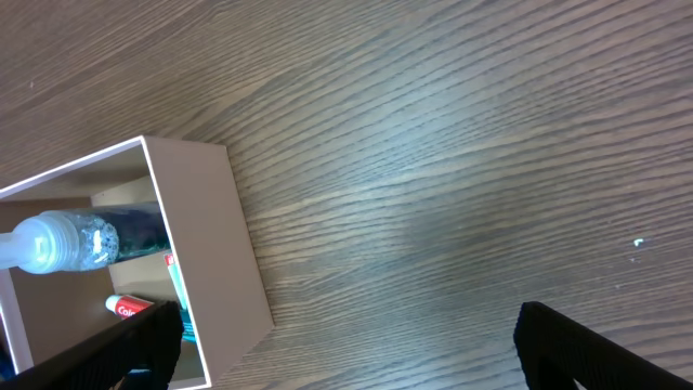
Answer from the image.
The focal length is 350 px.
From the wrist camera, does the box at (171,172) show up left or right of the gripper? left
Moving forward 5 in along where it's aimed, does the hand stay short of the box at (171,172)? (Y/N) Y
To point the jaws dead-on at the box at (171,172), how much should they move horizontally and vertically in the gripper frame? left: 5.2 in; down: 1.0 in
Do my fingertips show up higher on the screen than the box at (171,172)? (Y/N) N
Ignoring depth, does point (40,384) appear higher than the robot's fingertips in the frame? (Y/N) N
